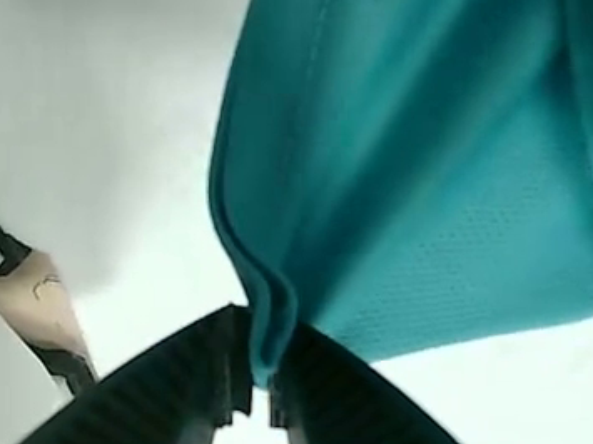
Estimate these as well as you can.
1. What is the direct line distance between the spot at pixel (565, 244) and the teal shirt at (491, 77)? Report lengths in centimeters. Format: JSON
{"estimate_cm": 4.1}
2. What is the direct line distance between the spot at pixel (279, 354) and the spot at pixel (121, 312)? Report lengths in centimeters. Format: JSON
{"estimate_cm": 9.7}
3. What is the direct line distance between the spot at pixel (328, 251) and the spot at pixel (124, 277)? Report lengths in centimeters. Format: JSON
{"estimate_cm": 7.9}
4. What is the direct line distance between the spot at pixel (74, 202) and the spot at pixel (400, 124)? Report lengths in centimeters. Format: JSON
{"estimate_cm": 9.5}
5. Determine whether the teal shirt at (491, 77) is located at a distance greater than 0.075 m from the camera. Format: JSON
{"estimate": true}
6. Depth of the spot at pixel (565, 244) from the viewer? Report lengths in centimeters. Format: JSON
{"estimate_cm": 15.7}
